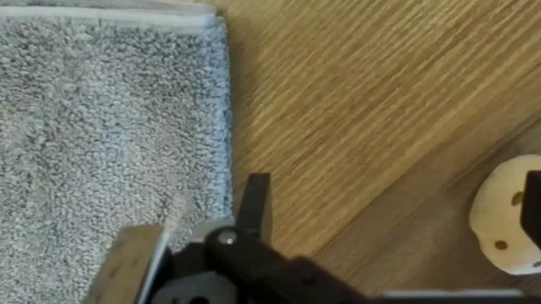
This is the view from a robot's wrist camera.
camera depth of the towel seen at x=72, y=164:
231 millimeters
the spot at x=173, y=28 range from camera:
206 millimeters
dist the spot at x=188, y=107 to the towel seen at x=72, y=164:
63 millimeters
